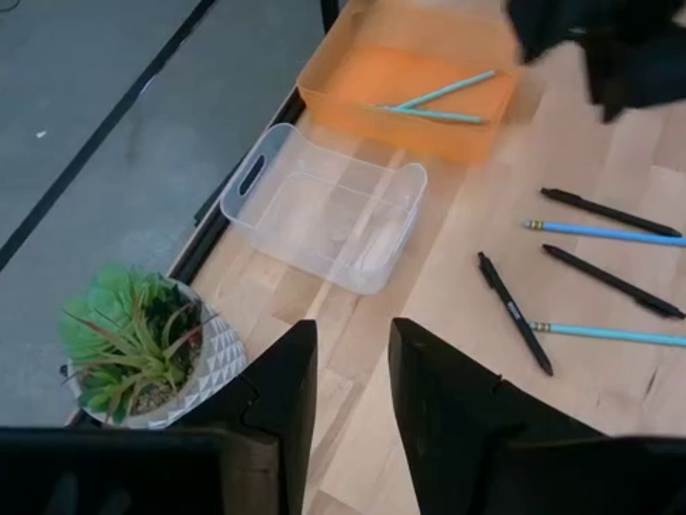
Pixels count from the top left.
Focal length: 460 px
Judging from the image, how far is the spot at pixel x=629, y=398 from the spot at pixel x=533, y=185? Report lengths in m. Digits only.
0.25
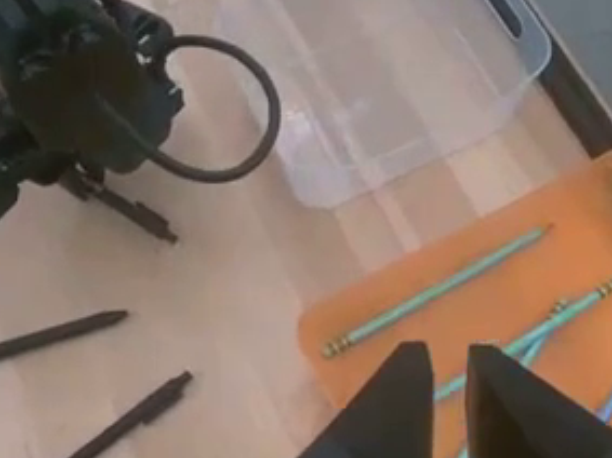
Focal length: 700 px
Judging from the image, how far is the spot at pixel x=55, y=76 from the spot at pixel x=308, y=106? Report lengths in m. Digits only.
0.24
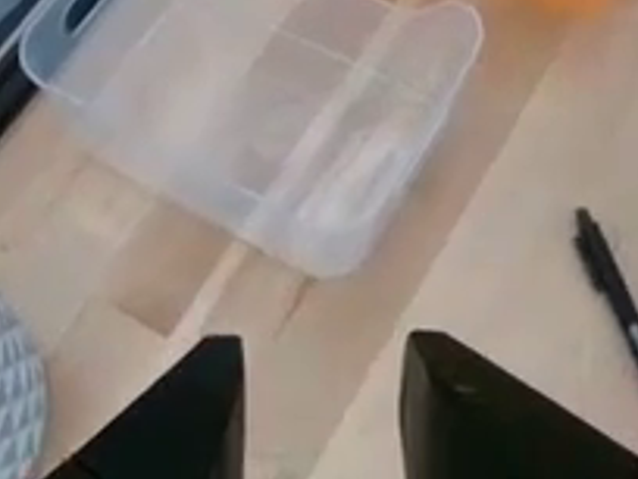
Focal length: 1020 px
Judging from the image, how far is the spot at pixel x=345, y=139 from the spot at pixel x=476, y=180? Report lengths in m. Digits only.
0.07
